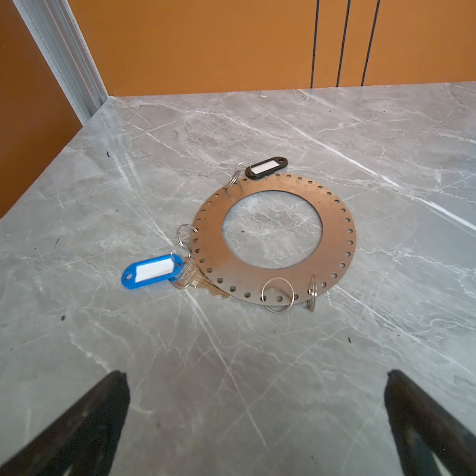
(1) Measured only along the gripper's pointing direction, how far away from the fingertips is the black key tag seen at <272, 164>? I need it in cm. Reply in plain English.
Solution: The approach-axis offset between the TCP and the black key tag seen at <272, 164> is 22.5 centimeters.
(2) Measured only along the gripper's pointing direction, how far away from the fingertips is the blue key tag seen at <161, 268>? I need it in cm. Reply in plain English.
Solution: The approach-axis offset between the TCP and the blue key tag seen at <161, 268> is 11.7 centimeters.
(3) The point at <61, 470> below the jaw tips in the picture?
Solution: Yes.
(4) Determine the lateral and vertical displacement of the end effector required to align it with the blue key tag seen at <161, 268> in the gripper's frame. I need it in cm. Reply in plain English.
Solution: The sideways and vertical offset from the gripper's axis to the blue key tag seen at <161, 268> is 7.3 centimeters left and 3.1 centimeters down.
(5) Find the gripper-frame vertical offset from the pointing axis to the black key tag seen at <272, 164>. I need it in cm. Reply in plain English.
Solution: The up/down offset of the black key tag seen at <272, 164> from the tool axis, in the tool frame, is 2.1 centimeters up.
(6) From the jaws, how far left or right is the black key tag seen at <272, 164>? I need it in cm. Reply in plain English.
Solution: With respect to the gripper tips, the lateral displacement of the black key tag seen at <272, 164> is 2.1 centimeters right.
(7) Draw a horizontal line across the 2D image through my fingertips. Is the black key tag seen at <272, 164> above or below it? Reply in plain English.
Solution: The black key tag seen at <272, 164> appears above the fingertips in the 2D image.
